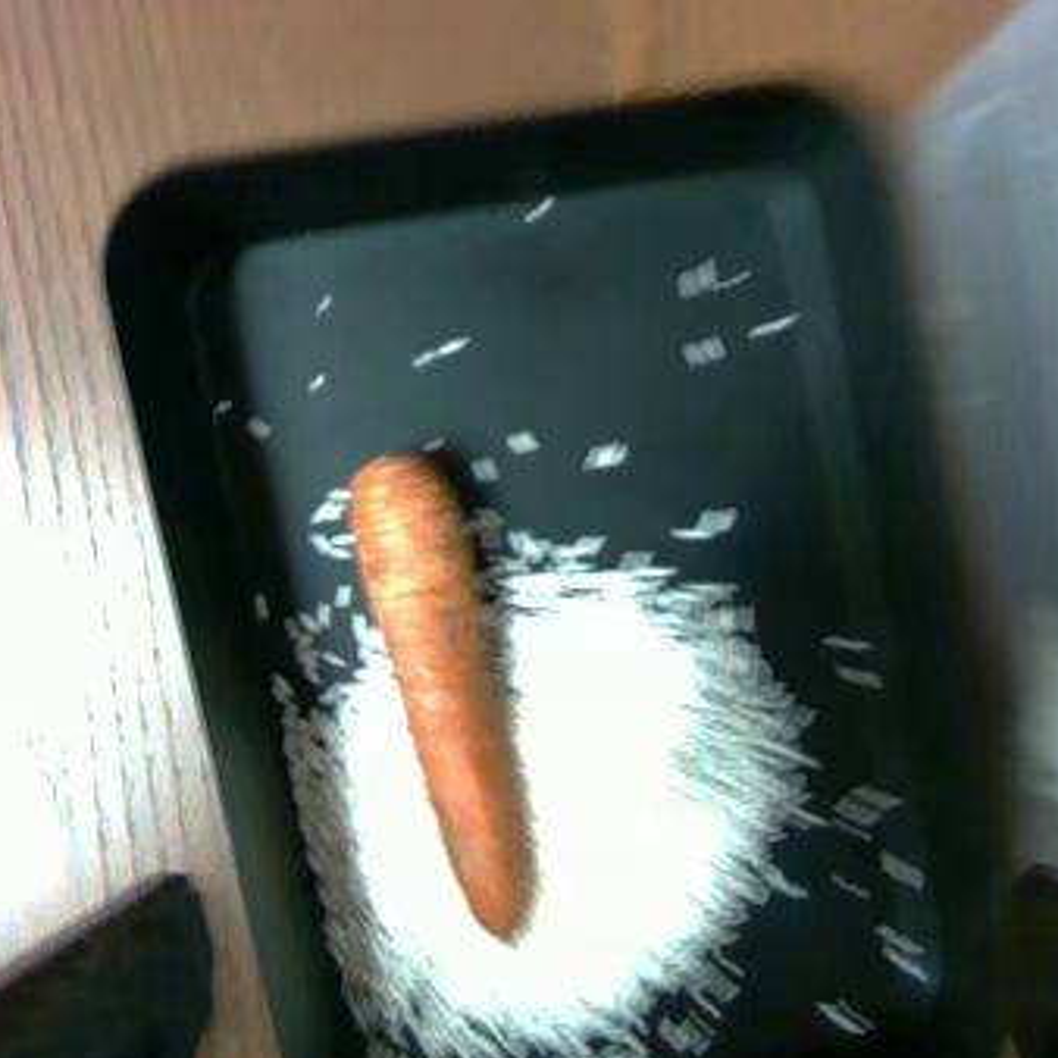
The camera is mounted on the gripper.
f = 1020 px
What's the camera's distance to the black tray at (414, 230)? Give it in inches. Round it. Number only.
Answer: 11
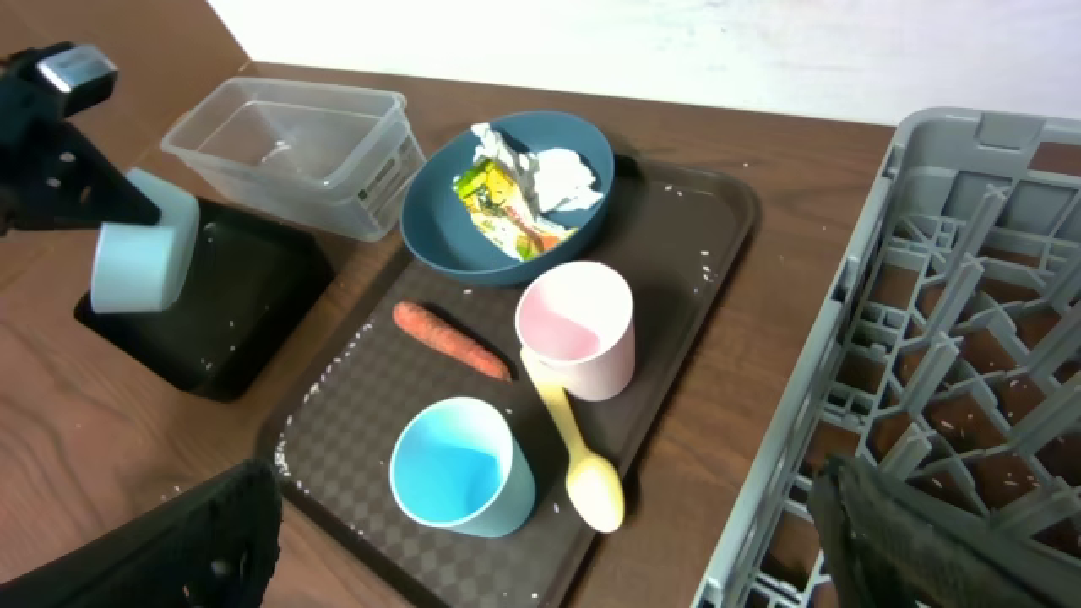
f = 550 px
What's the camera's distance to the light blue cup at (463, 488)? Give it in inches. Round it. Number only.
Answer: 14
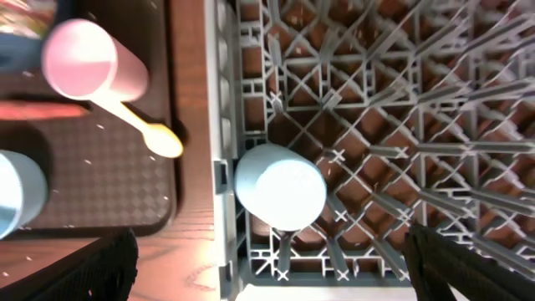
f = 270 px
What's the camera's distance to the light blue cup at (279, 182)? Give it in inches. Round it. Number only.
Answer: 8
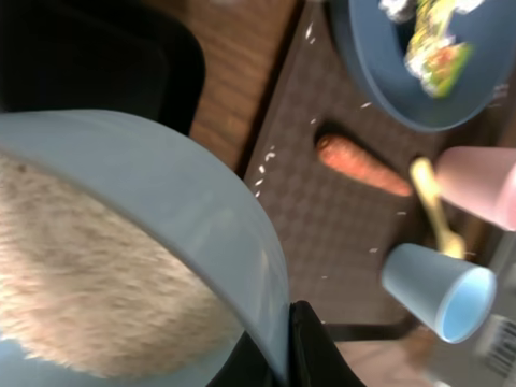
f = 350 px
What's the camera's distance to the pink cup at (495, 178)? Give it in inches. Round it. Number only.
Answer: 12
